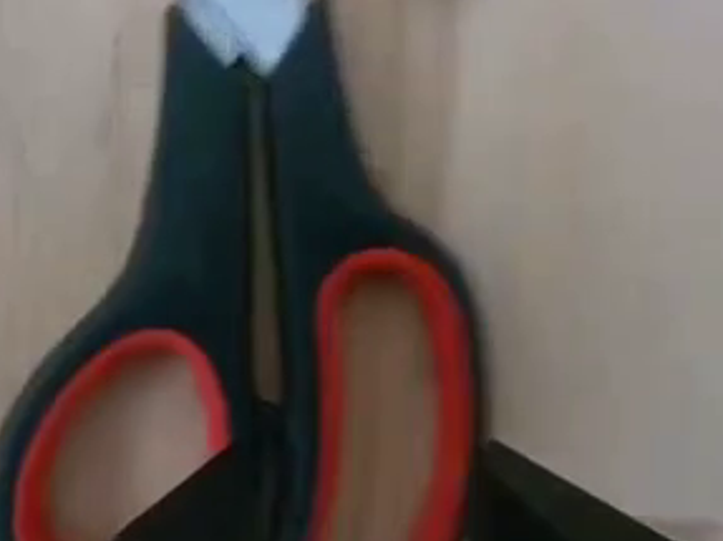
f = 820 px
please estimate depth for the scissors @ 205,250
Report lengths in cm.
11.7 cm
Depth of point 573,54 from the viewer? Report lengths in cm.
13.5 cm
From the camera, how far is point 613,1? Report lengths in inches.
5.4 in
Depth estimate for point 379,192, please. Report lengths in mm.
124 mm
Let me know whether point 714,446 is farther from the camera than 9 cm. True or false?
True
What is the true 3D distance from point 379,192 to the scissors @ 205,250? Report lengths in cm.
2.8 cm
